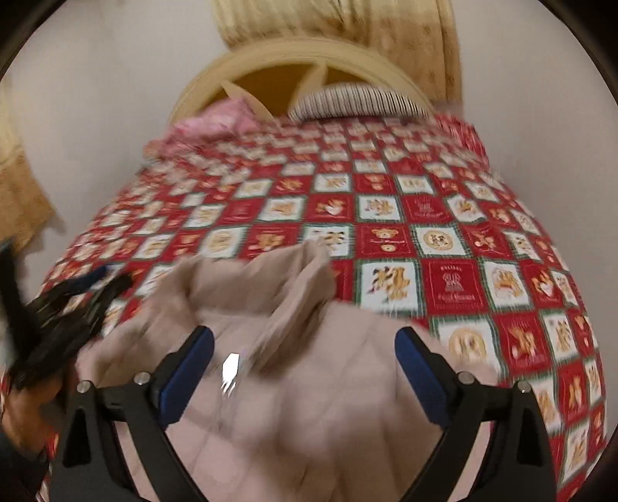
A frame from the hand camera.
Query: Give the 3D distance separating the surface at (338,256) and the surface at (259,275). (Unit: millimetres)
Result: 120 mm.
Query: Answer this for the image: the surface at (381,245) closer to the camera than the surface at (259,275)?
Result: No.
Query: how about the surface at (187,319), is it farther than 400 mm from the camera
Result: No.
